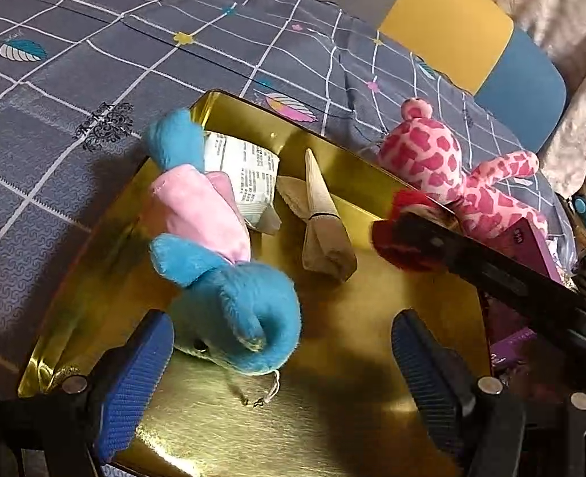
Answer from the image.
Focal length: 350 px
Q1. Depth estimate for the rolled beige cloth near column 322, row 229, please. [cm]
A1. Looks like 25.7 cm.

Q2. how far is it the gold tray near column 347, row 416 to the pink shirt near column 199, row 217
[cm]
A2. Roughly 16.2 cm.

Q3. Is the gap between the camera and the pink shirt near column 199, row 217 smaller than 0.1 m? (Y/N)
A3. N

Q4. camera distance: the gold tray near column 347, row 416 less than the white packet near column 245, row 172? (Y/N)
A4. Y

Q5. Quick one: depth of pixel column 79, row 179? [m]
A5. Its depth is about 0.218 m.

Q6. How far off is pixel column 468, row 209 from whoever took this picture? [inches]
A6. About 13.2 in.

